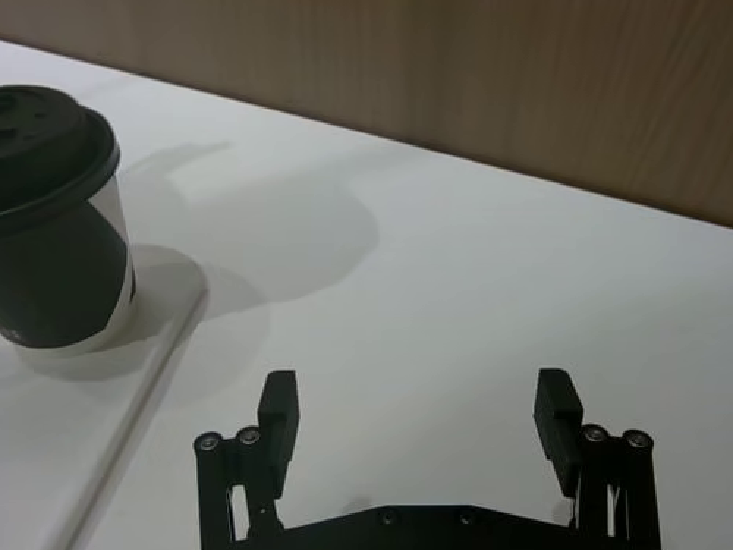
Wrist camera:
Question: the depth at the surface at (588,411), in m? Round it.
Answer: 0.26

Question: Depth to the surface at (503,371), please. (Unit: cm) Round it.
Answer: 27

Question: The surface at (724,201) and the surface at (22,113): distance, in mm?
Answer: 358

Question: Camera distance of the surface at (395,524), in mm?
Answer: 114

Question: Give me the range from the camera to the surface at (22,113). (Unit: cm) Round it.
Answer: 22

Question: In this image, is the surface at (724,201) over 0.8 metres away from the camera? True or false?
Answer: False.

